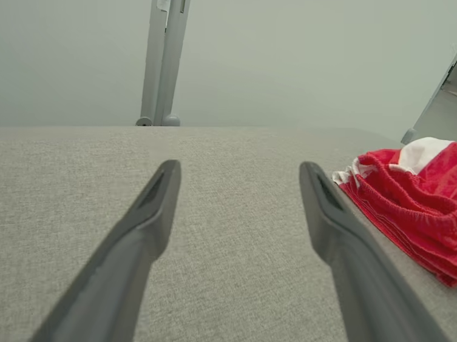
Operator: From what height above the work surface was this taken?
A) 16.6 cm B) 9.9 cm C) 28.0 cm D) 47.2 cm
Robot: A
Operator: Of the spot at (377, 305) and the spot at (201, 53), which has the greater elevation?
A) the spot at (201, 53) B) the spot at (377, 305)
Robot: B
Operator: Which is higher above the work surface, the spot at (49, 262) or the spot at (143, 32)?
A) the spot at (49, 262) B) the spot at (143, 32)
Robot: B
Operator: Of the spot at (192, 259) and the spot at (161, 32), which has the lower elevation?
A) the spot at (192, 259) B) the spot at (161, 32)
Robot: A
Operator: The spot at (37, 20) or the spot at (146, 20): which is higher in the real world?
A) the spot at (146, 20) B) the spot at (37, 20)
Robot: A
